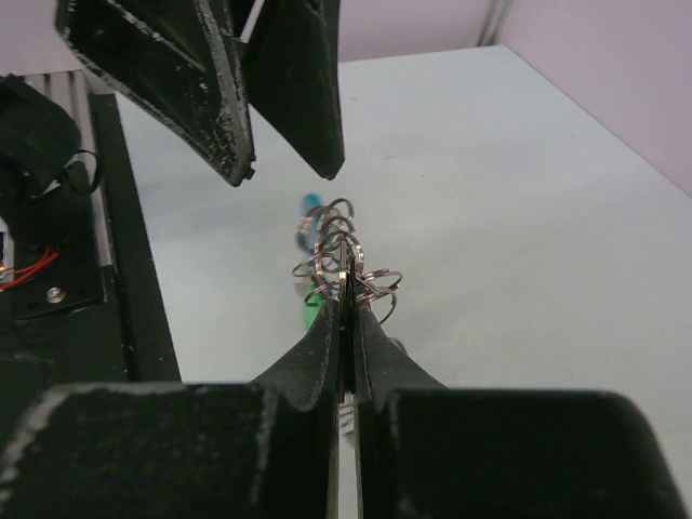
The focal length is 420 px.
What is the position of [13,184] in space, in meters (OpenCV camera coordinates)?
(-0.266, -0.061, 0.329)

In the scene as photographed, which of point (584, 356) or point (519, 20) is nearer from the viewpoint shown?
point (584, 356)

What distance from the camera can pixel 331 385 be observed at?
79 millimetres

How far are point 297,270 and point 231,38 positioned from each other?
0.316m

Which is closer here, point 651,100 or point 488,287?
point 488,287

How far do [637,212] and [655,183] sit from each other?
8.3 cm

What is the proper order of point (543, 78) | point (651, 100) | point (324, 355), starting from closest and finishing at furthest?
1. point (324, 355)
2. point (651, 100)
3. point (543, 78)

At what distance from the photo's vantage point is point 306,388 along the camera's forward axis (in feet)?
0.249

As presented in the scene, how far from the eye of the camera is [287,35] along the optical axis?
0.574ft

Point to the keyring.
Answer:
(337, 229)

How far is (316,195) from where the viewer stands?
50.1cm

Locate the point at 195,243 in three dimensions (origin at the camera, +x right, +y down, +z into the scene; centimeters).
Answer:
(-16.3, -1.9, 44.2)

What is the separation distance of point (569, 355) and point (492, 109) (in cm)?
41.6

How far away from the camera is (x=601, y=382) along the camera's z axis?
39.9cm

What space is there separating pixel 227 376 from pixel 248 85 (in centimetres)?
25.3

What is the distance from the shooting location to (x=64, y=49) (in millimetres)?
570

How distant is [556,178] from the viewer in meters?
0.576

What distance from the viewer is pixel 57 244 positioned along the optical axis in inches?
15.89
